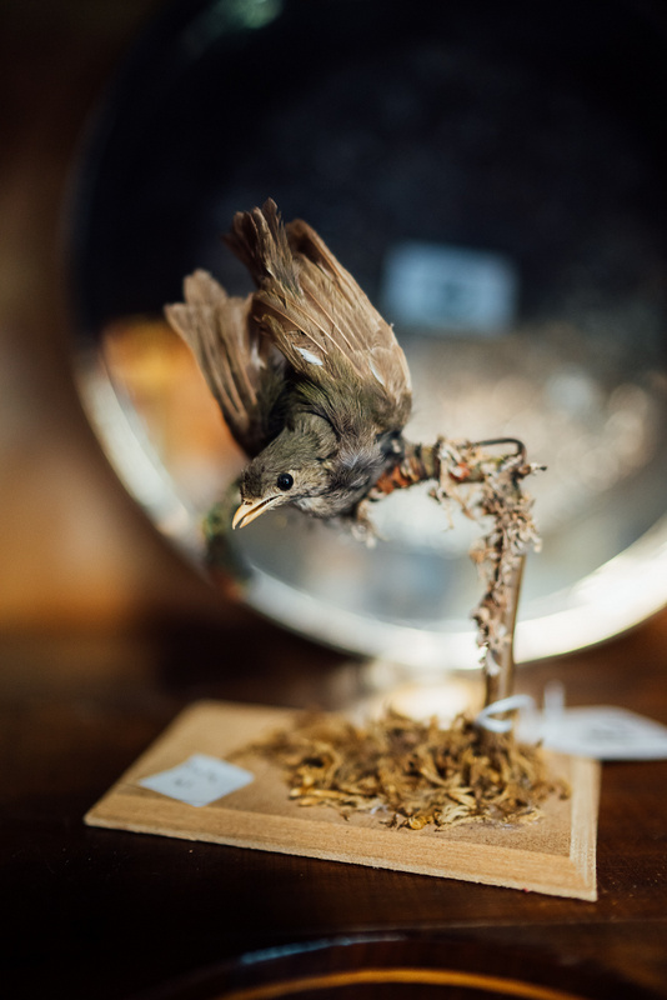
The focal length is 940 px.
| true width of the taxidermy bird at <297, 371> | 0.055m |
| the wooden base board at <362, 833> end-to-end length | 0.148m |
